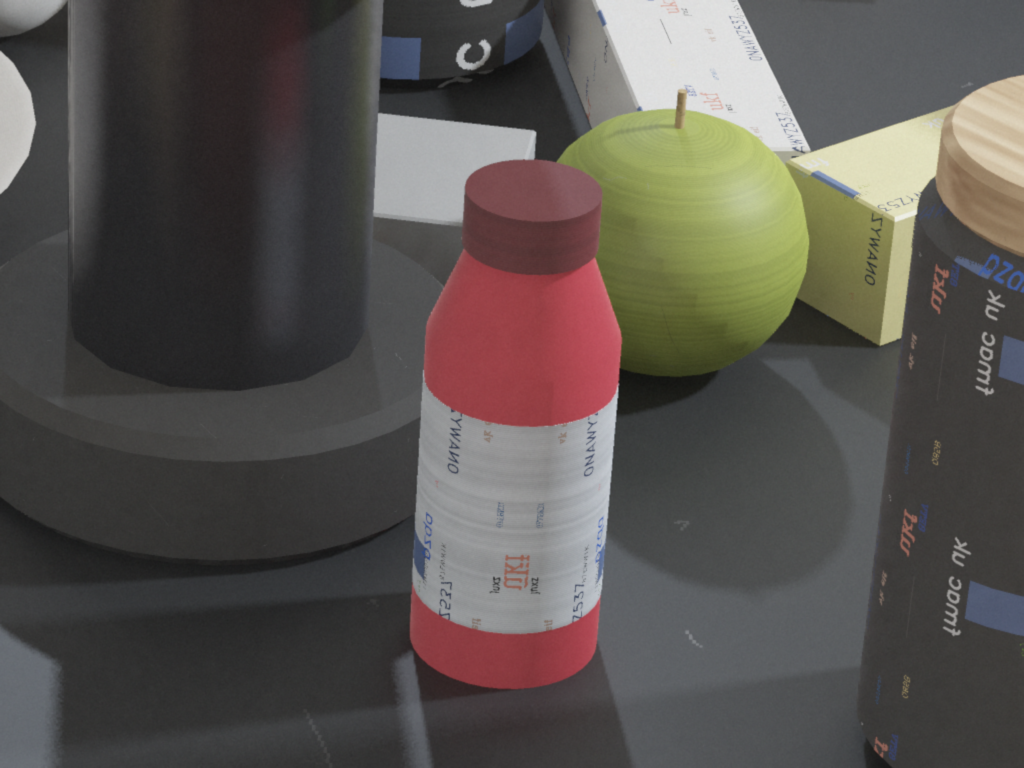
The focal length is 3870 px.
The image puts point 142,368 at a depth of 91.9 cm.
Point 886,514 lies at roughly 83.5 cm from the camera.
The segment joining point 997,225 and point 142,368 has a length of 23.4 cm.
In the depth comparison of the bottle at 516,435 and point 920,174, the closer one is the bottle at 516,435.
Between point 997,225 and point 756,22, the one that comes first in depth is point 997,225.
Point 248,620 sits 89.6 cm from the camera.
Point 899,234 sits 101.3 cm from the camera.
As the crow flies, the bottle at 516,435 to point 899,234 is 20.3 cm.
